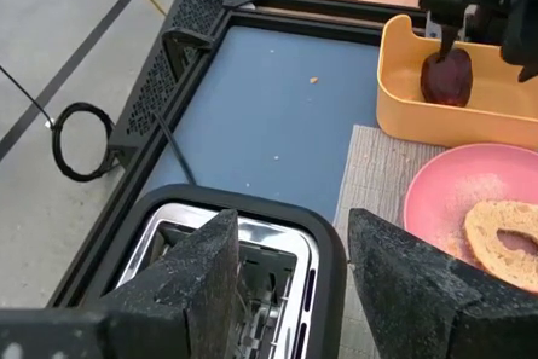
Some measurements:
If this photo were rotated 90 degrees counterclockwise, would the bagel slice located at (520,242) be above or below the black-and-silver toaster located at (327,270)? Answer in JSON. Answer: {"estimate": "above"}
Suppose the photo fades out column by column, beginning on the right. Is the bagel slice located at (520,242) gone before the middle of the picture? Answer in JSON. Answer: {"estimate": "yes"}
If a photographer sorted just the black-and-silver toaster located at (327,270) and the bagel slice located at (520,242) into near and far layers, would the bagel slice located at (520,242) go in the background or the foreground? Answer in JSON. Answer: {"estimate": "the background"}
